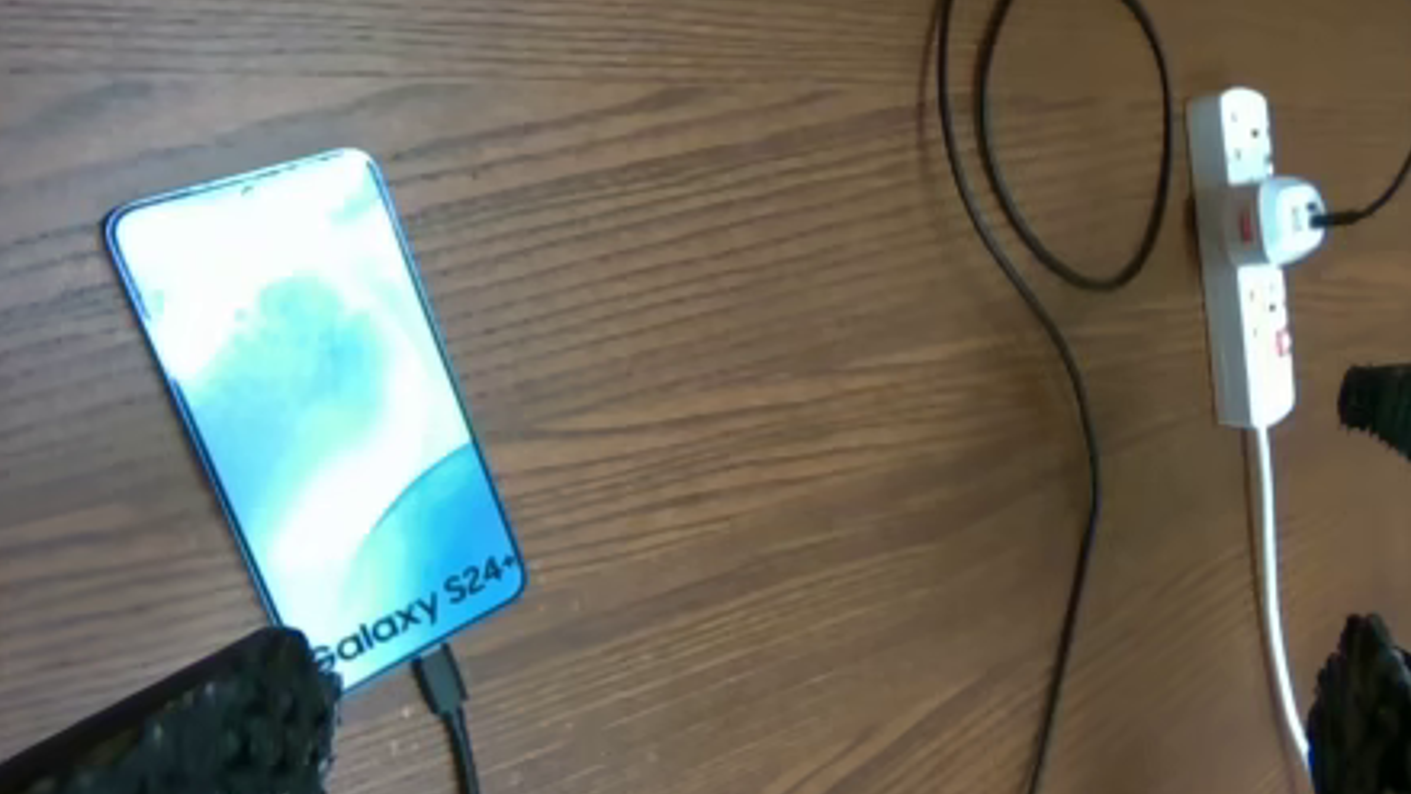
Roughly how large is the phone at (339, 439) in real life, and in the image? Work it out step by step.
True span ≈ 15.6 cm
Edge pixels: (232, 179), (425, 649)
Span in pixels = √((425 - 232)² + (649 - 179)²) = 508 px
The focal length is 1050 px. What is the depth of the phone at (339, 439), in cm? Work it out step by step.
Depth = focal length × true span / span in pixels = 1050 × 15.6 / 508 = 32.2 cm
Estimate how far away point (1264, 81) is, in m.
0.701
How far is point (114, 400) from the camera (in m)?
0.289
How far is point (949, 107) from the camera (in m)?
0.505
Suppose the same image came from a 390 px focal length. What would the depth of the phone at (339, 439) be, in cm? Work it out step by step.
Depth = focal length × true span / span in pixels = 390 × 15.6 / 508 = 12.0 cm
